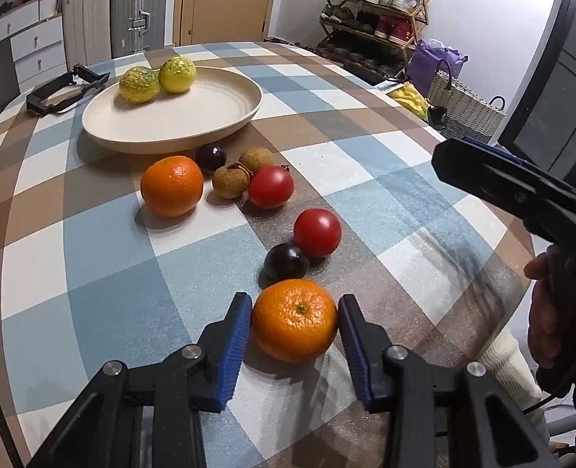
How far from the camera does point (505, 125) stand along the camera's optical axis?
136.9 centimetres

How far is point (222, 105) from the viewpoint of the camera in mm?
278

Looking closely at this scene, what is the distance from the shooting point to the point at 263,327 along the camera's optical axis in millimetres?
109

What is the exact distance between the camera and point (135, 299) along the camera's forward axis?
133 millimetres

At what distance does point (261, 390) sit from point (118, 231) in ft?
0.439

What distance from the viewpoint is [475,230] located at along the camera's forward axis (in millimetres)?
224

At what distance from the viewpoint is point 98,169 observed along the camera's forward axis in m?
0.190

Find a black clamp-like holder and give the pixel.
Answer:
(66, 90)

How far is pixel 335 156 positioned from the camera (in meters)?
0.252

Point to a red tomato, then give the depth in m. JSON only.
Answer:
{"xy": [317, 232], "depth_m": 0.155}

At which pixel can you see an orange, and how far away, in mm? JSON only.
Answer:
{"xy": [295, 320], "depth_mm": 107}

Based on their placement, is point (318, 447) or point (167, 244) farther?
point (167, 244)

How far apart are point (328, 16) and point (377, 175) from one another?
1.728 m

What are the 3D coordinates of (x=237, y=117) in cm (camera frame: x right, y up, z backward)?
(-5.3, 12.1, -26.1)

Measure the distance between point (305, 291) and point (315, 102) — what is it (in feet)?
0.966

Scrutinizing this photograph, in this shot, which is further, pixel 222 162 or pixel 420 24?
pixel 420 24

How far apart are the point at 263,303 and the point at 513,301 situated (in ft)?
0.732

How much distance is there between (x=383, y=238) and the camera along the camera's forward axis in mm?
194

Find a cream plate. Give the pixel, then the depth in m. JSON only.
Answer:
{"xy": [196, 117], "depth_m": 0.254}

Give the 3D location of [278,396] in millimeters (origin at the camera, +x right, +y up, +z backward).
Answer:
(-5, -80, -116)

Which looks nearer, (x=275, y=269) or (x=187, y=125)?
(x=275, y=269)

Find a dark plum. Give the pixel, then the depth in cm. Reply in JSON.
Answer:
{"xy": [286, 261], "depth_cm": 14.4}
